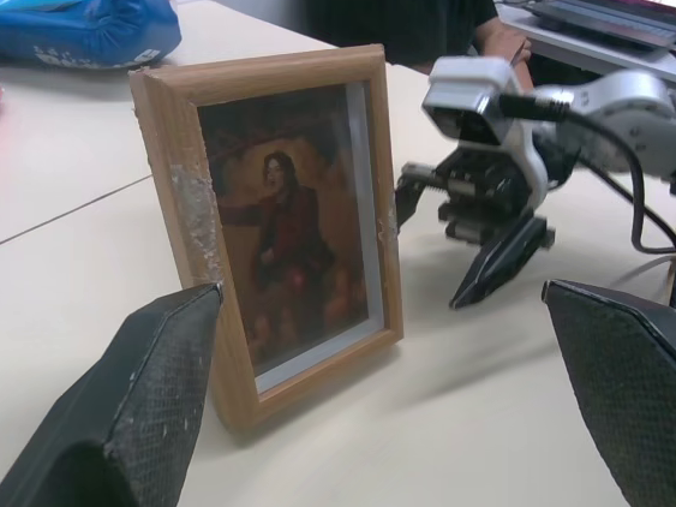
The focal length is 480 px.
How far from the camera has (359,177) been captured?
23.9cm

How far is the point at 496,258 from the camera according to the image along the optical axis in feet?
0.88

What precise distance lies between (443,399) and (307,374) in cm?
7.8

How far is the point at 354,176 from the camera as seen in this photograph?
23.7 centimetres

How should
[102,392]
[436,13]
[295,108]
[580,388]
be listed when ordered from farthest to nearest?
[436,13] > [295,108] > [580,388] > [102,392]

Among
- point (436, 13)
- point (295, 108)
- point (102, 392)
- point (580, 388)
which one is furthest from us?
point (436, 13)

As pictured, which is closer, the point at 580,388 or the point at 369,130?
the point at 580,388

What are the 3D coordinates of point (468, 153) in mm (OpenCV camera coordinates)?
(82, -63, 298)

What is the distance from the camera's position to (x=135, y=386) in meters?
0.06

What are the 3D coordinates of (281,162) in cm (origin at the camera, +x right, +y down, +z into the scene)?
(-2.5, -4.0, 21.1)

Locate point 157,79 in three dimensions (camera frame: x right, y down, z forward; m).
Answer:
(-0.064, -0.062, 0.167)

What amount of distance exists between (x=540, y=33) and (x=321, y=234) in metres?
1.03

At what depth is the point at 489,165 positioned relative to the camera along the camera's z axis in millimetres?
284

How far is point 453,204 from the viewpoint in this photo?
31.6cm

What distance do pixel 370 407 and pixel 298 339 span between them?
0.05 meters

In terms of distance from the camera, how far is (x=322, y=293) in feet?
0.79

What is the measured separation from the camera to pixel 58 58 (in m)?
0.51

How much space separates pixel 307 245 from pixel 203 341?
14.5cm

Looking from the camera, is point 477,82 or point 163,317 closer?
point 163,317

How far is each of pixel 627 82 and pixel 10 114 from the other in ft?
1.66

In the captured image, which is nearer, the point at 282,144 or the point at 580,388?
the point at 580,388

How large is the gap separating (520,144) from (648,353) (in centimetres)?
22.5

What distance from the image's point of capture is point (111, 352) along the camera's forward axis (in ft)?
0.22
